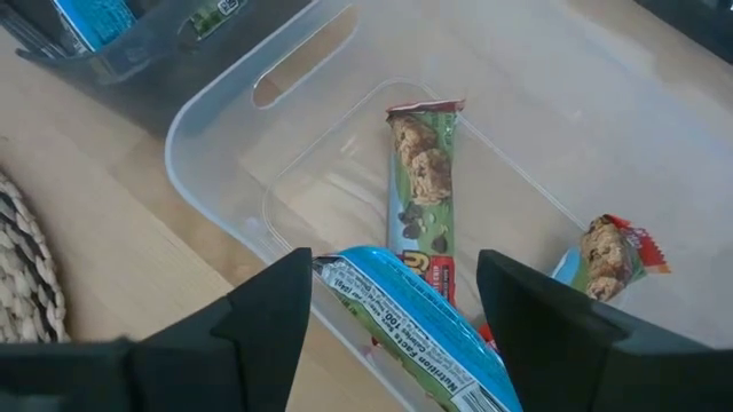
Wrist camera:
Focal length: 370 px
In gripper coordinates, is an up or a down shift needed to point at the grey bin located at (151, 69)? up
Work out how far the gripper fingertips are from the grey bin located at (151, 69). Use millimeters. 137
